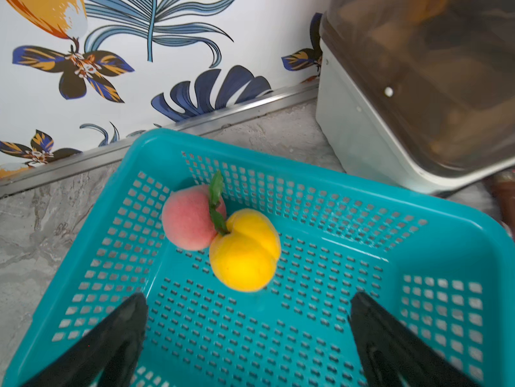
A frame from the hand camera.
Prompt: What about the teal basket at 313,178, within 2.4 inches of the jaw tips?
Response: no

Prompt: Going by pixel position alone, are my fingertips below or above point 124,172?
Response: below

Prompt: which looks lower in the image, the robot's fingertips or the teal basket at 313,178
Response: the robot's fingertips

